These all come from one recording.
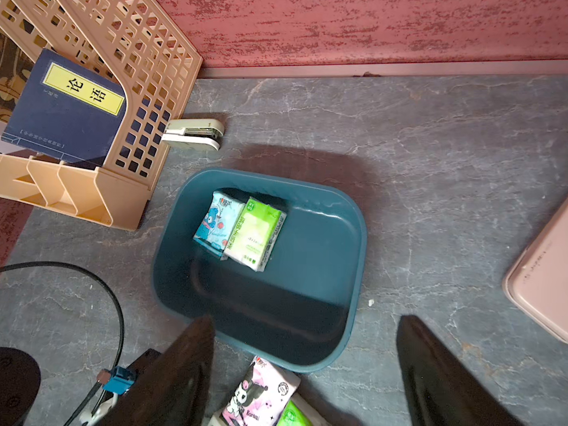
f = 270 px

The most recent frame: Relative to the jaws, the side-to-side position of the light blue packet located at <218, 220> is 11.0 cm to the left.
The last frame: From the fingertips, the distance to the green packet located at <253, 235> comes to 24.7 cm.
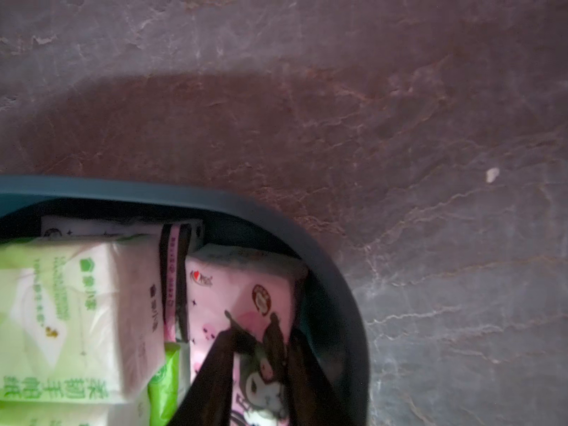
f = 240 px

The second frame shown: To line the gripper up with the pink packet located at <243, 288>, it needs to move 0.5 cm to the left.
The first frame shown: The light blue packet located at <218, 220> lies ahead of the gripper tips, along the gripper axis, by 23.0 cm.
